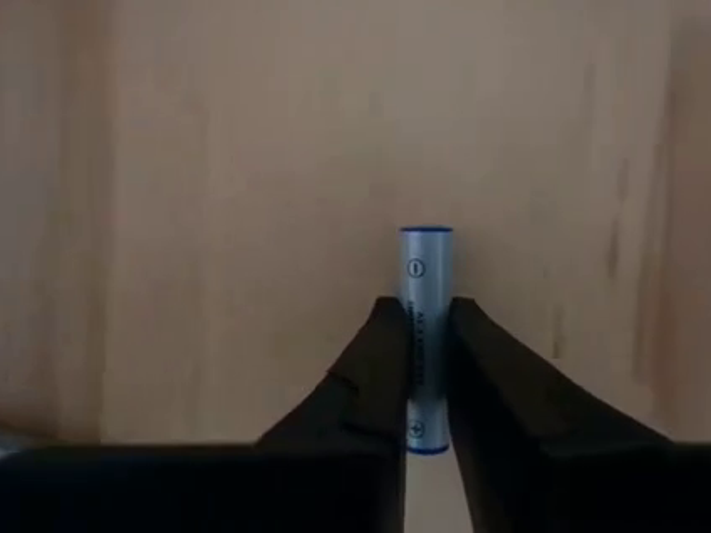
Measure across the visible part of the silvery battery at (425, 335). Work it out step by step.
True span ≈ 3.9 cm
Endpoints: (425, 227), (425, 455)
Span in the image = 455 − 227 = 228 px
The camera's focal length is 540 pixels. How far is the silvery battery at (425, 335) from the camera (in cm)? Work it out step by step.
Depth = focal length × true span / span in the image = 540 × 3.9 / 228 = 9.2 cm
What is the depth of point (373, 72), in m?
0.085
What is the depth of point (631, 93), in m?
0.086
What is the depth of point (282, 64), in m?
0.084
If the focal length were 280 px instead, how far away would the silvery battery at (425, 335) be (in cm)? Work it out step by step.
Depth = focal length × true span / span in the image = 280 × 3.9 / 228 = 4.8 cm
